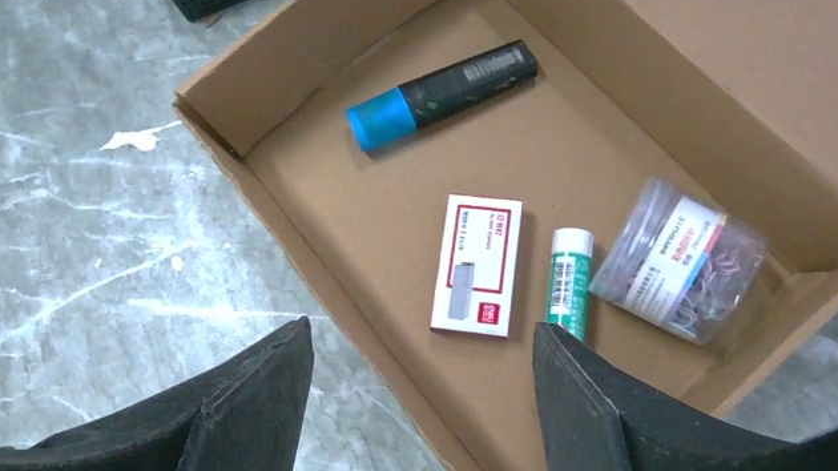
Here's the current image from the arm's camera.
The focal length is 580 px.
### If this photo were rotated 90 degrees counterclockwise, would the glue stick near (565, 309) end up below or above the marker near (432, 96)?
above

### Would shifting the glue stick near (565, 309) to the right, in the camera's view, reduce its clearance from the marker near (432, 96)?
no

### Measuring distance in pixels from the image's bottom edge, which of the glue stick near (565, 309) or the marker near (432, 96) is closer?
the glue stick

